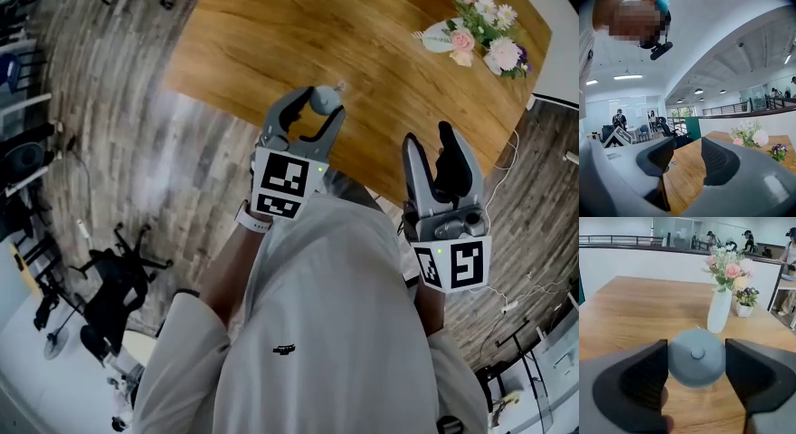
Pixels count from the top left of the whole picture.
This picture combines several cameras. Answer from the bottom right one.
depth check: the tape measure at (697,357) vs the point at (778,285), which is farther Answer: The point at (778,285).
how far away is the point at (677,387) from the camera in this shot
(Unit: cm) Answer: 32.5 centimetres.
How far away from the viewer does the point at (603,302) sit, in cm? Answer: 55.3 centimetres.
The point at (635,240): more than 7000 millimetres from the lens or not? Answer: No.
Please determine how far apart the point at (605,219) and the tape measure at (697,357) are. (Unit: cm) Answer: 647.9 centimetres.
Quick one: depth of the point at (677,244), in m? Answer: 4.792 metres.
